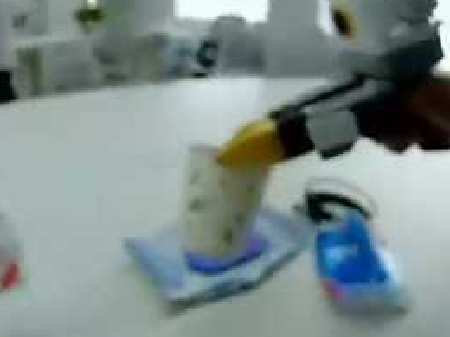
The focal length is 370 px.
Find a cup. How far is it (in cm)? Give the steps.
Pixel: (224, 196)
Endpoints: (207, 256), (227, 169)
Apparent span = sqrt((227 - 207)^2 + (256 - 169)^2) = 89 px
Physical span ≈ 6.7 cm
Depth = focal length * physical span / apparent span = 370 * 6.7 / 89 = 27.9 cm
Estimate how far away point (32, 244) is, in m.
0.427
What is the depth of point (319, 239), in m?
0.448
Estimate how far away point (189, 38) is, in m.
3.049
